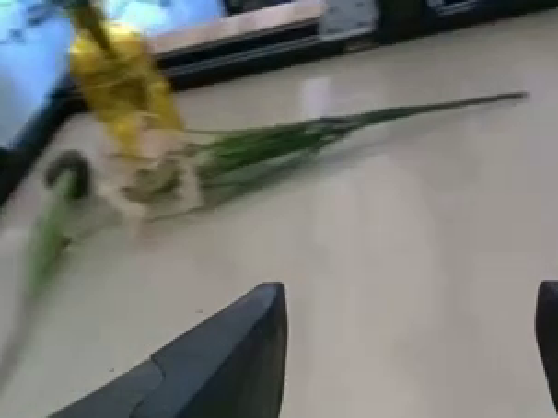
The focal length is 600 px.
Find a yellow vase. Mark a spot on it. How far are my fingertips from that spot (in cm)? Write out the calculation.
Where the fingertips would meet: pixel (411, 312), depth ≈ 11.0 cm
Yellow vase: pixel (118, 80), depth ≈ 47.2 cm
Ahead = object depth − fingertip depth = 47.2 − 11.0 = 36.2 cm
Right of the fingertips ≈ -19.8 cm
Down from the fingertips ≈ -12.1 cm
Total distance = √(ahead² + right² + down²) = √(36.2² + (-19.8)² + (-12.1)²) = 43.0 cm
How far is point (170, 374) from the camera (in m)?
0.070
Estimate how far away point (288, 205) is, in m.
0.412
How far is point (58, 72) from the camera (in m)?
3.189
